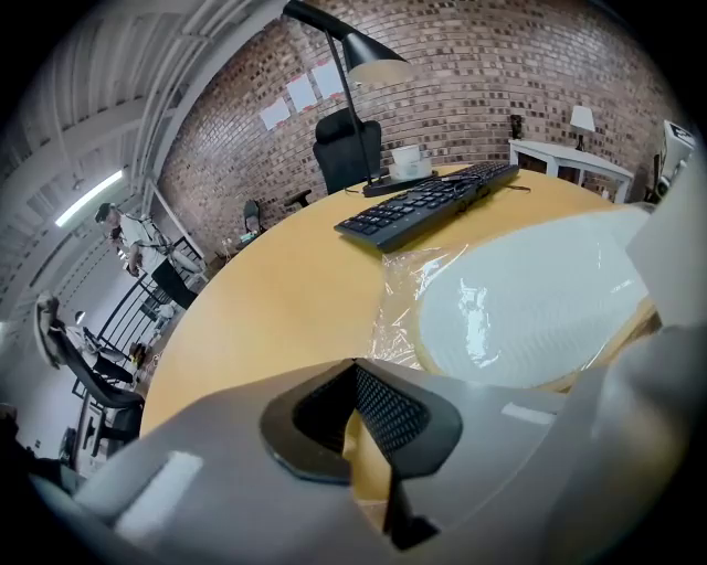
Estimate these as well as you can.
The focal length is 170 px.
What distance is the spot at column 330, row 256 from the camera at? 23.7 centimeters
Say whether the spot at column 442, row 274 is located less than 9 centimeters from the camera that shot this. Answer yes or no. no
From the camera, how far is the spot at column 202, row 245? 312.7 centimeters
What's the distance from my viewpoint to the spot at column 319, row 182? 155.2 centimeters
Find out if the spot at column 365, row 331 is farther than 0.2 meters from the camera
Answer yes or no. no
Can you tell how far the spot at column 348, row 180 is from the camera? 108.1 centimeters
